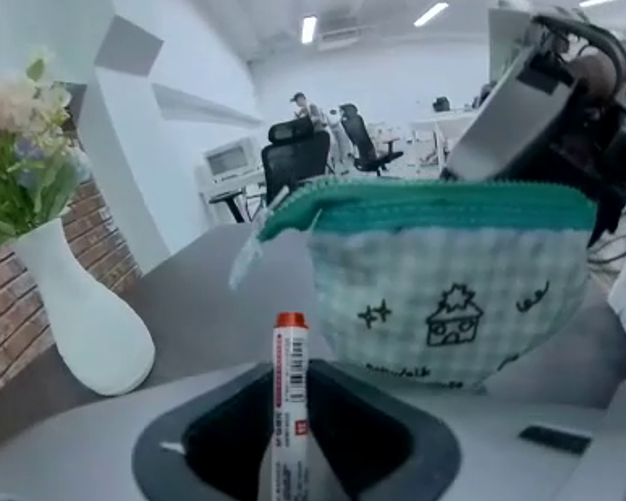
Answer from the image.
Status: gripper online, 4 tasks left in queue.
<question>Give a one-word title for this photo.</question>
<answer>Workspace</answer>
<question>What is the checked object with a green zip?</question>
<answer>It is a fabric zip pouch with small line drawings on it.</answer>
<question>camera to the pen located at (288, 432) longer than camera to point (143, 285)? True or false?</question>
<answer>false</answer>
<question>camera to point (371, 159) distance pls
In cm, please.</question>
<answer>Estimated at 284.3 cm.</answer>
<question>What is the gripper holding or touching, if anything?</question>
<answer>It appears to be holding an upright white marker with a red cap.</answer>
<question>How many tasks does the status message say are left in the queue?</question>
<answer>4 tasks</answer>
